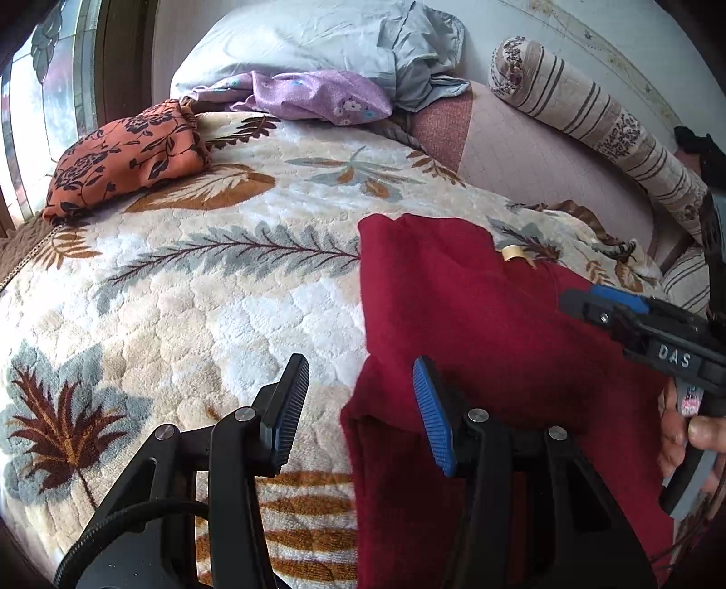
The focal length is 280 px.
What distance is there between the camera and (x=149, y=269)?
0.174 meters

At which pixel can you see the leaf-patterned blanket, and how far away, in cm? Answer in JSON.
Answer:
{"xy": [204, 295], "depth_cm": 17.1}

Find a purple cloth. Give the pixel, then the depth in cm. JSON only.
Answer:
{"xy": [317, 94], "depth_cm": 32.5}

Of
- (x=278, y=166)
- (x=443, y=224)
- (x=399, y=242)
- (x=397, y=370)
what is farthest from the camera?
(x=278, y=166)

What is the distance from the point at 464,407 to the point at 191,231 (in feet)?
0.795

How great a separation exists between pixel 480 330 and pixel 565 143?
532 mm

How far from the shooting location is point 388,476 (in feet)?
0.372

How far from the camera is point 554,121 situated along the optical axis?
14.00 inches

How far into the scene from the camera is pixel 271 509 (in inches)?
3.76

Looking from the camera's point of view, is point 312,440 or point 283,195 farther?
point 283,195

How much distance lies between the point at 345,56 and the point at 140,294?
1.602 feet

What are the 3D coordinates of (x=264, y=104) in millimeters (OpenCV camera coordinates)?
(-143, -290, 332)

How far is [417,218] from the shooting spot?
23.7 cm

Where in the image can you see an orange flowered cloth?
(127, 153)

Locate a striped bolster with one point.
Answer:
(598, 122)

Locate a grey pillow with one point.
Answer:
(327, 41)

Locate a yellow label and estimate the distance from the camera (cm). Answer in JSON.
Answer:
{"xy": [512, 252], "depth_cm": 26.9}

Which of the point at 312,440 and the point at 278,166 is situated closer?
the point at 312,440

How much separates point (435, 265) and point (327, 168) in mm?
221

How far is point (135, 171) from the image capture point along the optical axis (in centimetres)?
21.2

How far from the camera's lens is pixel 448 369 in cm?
15.0

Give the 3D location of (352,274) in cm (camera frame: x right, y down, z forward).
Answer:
(-0.5, -1.7, 21.5)

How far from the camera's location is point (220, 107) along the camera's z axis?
1.259 feet
